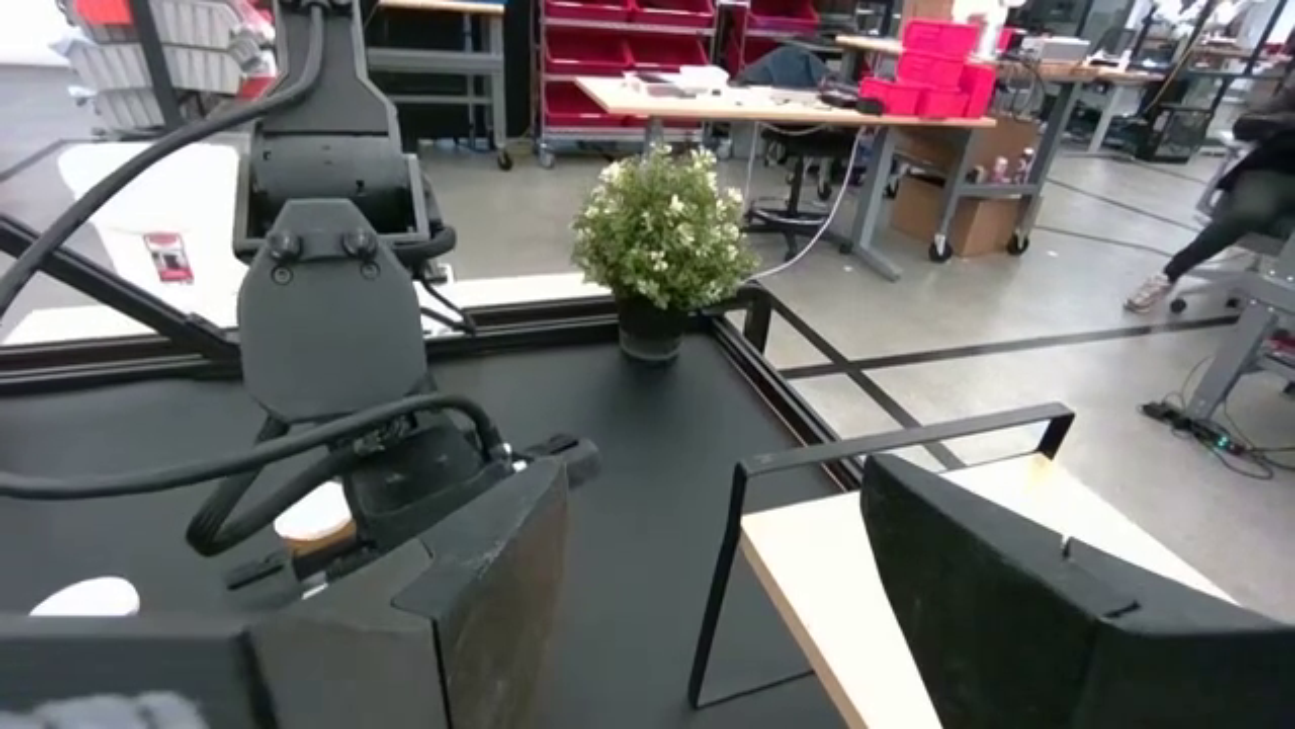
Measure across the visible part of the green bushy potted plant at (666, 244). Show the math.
Actual span ≈ 15.5 cm
Endpoints: (621, 163), (701, 306)
Span in pixels = √((701 − 621)² + (306 − 163)²) = 164 px
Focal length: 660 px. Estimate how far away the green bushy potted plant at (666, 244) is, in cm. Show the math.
Depth = focal length × actual span ÷ span in pixels = 660 × 15.5 ÷ 164 = 62.4 cm
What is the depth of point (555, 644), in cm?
40.7
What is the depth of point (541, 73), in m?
4.279
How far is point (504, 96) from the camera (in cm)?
442.7
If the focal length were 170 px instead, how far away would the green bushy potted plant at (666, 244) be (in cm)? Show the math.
Depth = focal length × actual span ÷ span in pixels = 170 × 15.5 ÷ 164 = 16.1 cm
